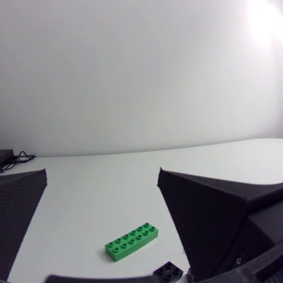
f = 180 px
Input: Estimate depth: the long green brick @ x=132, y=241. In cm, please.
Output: Roughly 27.2cm from the viewpoint.
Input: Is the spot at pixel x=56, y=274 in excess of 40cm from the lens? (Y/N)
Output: N.
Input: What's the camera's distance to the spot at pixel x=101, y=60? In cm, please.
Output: It's 69.3cm away.
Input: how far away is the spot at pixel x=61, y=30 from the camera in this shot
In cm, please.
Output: Around 62.2cm.
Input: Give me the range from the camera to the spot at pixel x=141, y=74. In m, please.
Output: It's 0.736m away.
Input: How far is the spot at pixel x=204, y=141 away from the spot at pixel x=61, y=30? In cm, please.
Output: 86.2cm or so.
